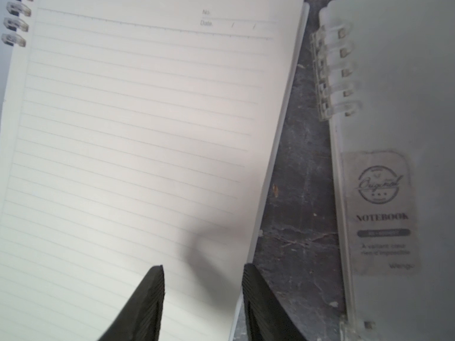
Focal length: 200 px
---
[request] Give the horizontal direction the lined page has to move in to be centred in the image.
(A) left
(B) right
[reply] B
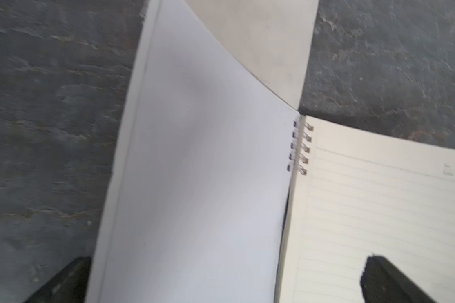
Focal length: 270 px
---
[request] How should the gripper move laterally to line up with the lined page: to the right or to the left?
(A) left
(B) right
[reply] B
